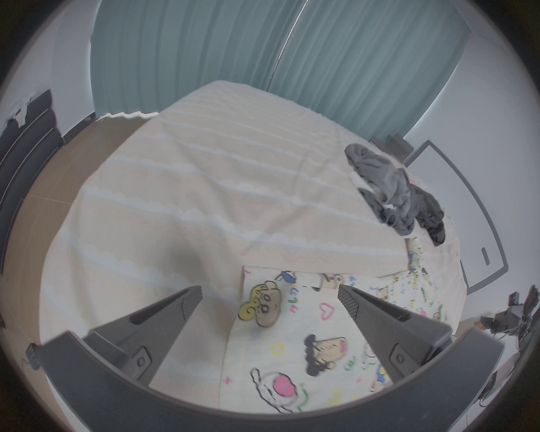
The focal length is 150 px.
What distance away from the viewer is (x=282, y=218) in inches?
8.32

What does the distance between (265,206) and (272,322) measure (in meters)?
0.150

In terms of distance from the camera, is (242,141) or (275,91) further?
(275,91)

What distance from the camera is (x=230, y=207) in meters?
0.190

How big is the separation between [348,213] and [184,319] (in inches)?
12.19

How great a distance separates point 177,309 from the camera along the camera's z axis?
62 millimetres

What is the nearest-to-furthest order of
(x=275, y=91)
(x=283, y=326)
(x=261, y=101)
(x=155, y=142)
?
1. (x=283, y=326)
2. (x=155, y=142)
3. (x=261, y=101)
4. (x=275, y=91)

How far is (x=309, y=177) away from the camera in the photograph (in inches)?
11.95

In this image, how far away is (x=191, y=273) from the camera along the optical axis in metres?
0.129

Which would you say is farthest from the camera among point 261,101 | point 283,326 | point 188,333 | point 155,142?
point 261,101

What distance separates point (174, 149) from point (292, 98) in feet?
4.030

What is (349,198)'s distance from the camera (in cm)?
31.6

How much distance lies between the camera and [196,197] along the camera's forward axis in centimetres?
17.8

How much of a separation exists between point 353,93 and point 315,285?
155.9cm

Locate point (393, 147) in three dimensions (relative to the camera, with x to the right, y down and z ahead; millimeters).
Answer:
(1524, -852, 1357)

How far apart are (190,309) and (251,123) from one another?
44.1cm

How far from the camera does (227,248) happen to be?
0.516 feet

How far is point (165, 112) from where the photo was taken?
294 millimetres

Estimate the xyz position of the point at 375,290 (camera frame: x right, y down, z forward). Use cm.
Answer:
(17.4, 12.3, 19.2)

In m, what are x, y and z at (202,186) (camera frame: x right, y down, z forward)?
(-0.095, -0.041, 0.191)

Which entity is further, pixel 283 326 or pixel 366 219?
pixel 366 219

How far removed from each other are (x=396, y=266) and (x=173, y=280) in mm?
393

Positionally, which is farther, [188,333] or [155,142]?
[155,142]
